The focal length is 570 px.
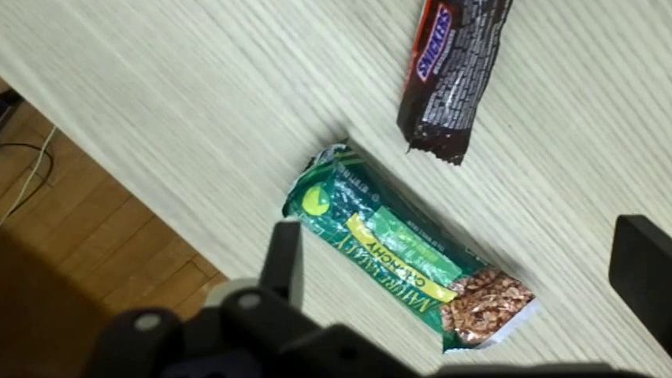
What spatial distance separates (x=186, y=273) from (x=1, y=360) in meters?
0.55

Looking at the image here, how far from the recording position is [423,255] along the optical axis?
0.28m

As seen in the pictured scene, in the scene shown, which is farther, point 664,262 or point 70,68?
point 70,68

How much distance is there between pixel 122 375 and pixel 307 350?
1.17 inches

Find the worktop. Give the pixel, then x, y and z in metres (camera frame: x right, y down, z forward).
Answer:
(154,81), at (-0.087, -0.052, 0.277)

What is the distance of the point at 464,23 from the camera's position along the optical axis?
22.7cm

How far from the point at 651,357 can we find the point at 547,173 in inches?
5.15

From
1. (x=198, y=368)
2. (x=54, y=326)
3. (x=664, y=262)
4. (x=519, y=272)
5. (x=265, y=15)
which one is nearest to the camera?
(x=198, y=368)

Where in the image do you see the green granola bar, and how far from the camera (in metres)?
[400,256], 0.277 metres

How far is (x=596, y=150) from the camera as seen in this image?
0.887 feet

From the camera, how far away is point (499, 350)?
325mm

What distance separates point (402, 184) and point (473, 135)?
0.04 metres

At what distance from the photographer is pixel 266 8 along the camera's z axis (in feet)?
0.84

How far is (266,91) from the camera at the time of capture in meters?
0.27

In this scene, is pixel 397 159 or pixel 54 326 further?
pixel 54 326

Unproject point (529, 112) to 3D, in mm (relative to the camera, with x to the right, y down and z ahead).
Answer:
(90, -36, 266)

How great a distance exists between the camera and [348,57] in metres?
0.26

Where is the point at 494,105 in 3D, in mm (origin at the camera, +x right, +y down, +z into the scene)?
(74, -39, 266)

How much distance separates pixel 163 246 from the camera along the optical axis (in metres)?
1.18

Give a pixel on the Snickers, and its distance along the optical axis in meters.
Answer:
(466, 32), 0.227 meters
